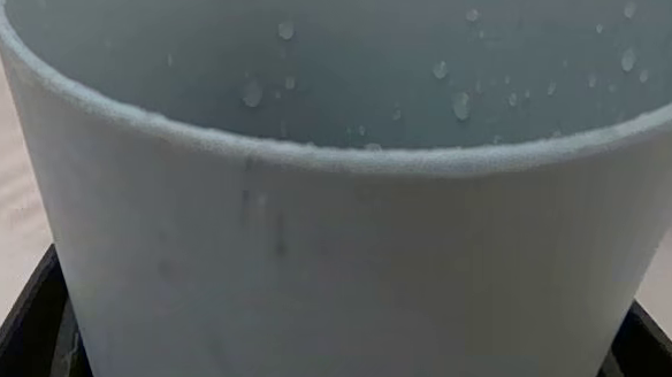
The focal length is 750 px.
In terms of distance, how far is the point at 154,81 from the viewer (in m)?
0.106

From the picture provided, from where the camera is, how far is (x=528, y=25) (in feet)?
0.350

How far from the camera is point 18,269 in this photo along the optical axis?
0.759 ft

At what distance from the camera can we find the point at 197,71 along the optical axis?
0.112m

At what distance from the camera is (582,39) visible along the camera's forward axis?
0.100 meters

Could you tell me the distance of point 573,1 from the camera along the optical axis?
10.1cm

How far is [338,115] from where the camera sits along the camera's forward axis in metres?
0.125
